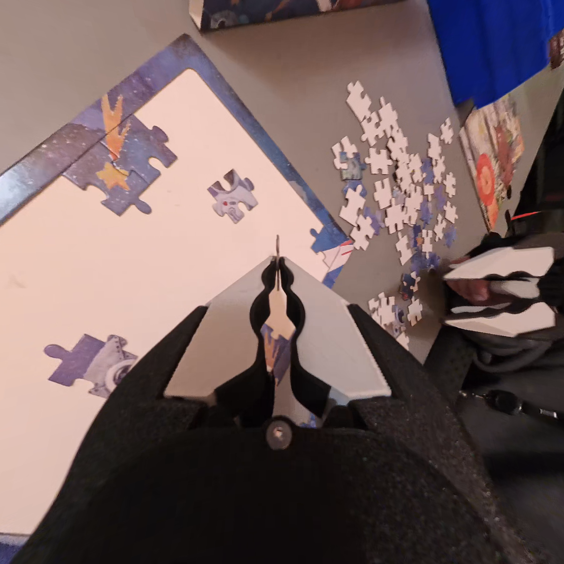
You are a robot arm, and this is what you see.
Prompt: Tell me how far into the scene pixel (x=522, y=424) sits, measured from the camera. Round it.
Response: 34 cm

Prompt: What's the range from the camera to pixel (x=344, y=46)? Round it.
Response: 24 cm

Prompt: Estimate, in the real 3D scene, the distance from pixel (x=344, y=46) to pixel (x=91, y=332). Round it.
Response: 33 cm

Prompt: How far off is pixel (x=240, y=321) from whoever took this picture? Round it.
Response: 9 cm

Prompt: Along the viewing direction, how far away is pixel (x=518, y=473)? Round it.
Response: 31 cm

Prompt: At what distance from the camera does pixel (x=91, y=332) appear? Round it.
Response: 14 cm

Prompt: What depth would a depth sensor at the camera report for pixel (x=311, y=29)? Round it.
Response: 21 cm

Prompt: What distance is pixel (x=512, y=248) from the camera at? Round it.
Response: 20 cm

